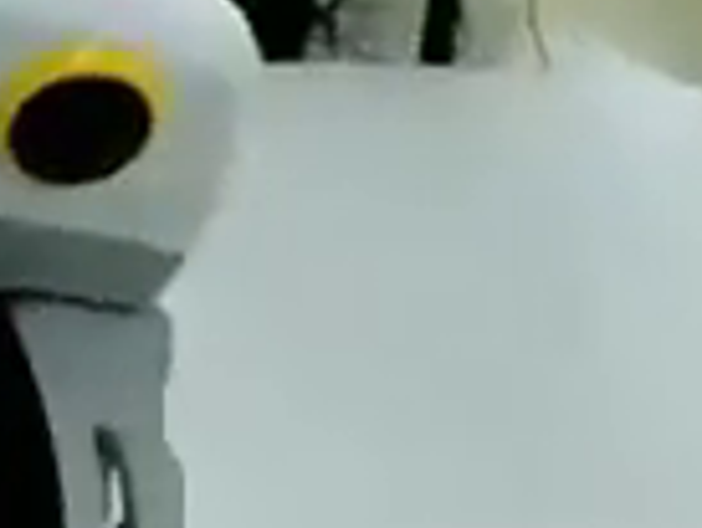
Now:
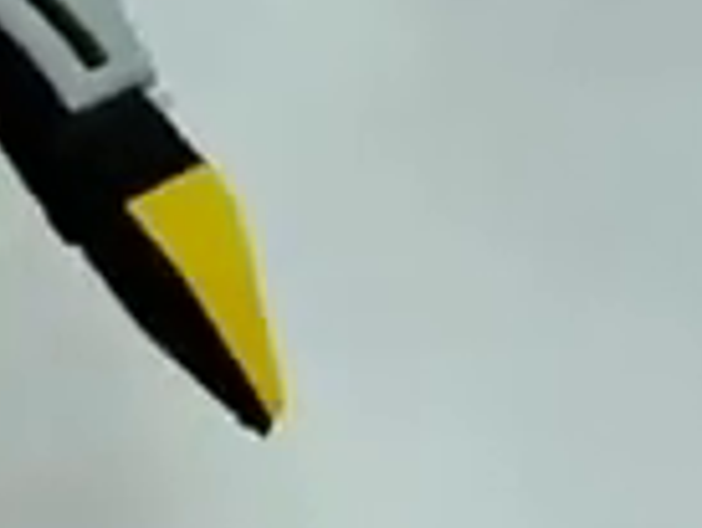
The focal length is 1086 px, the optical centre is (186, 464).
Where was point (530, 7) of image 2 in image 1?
[386, 229]
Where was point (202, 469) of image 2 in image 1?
out of view
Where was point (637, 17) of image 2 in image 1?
[478, 236]
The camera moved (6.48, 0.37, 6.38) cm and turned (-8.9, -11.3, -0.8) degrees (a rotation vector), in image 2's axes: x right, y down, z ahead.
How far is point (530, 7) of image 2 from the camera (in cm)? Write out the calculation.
Match in image 1: (386, 229)
Lens distortion: too large to triangulate
Depth by eye ~ 51.2 cm
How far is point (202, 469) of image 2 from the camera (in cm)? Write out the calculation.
Match in image 1: out of view, so can't triangulate
Depth by eye ~ 36.5 cm
